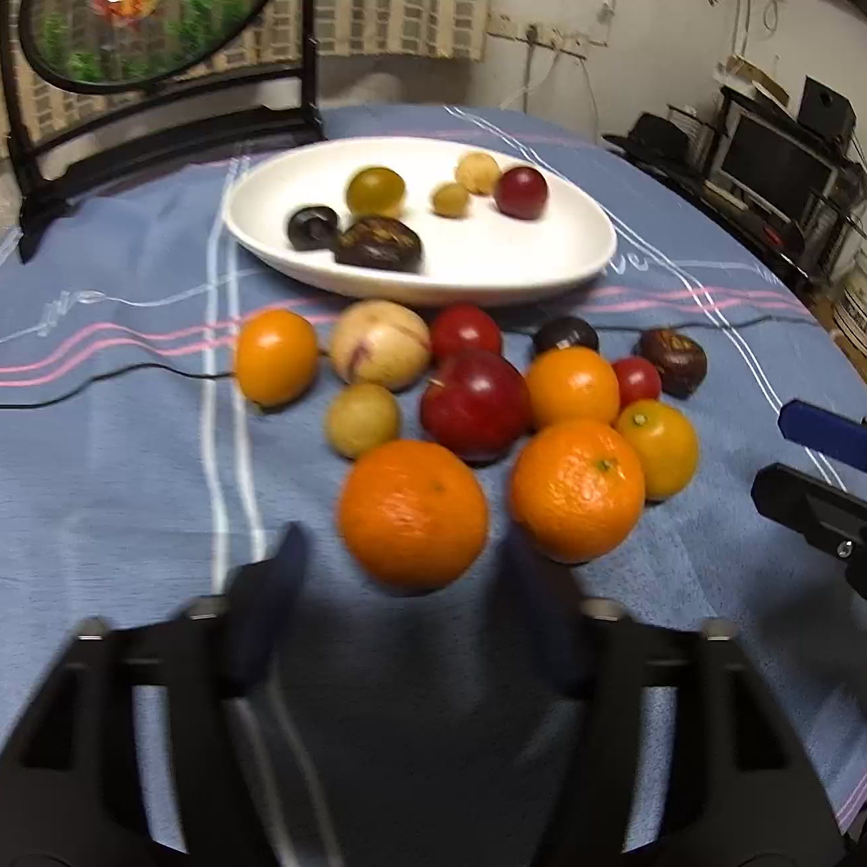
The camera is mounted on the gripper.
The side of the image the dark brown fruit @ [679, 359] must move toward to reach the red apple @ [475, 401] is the left.
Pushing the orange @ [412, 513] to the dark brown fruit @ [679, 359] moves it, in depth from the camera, farther
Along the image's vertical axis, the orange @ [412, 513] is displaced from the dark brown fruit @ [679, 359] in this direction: down.
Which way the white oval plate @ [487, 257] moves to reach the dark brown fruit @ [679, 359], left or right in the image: right.
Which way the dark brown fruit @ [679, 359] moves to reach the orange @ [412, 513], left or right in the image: left.
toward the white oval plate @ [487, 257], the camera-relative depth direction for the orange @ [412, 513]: farther
